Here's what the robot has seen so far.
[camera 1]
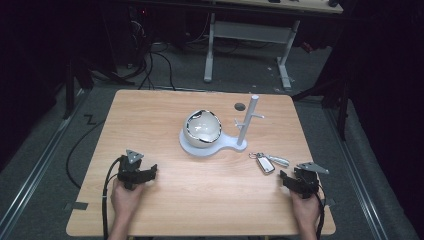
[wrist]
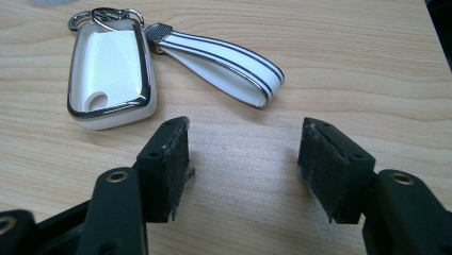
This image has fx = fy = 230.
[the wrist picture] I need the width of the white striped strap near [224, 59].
2.4 centimetres
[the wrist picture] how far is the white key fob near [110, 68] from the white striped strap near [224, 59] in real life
5.9 centimetres
